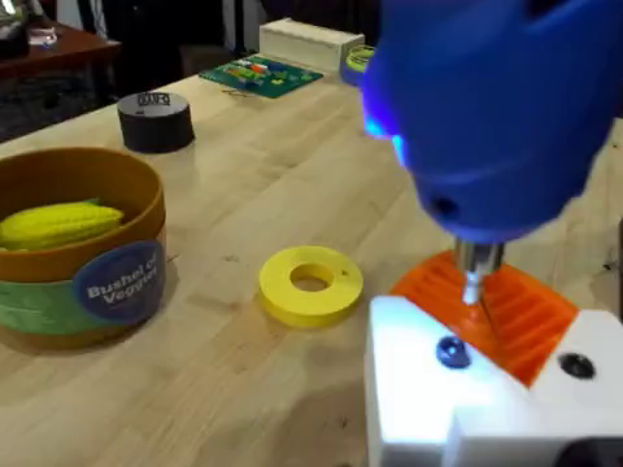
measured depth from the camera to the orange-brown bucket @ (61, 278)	30.0 cm
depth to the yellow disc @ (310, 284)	41.7 cm
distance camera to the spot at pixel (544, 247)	48.3 cm
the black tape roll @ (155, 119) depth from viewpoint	58.3 cm
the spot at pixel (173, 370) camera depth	34.1 cm
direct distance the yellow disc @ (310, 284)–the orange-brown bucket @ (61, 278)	19.2 cm
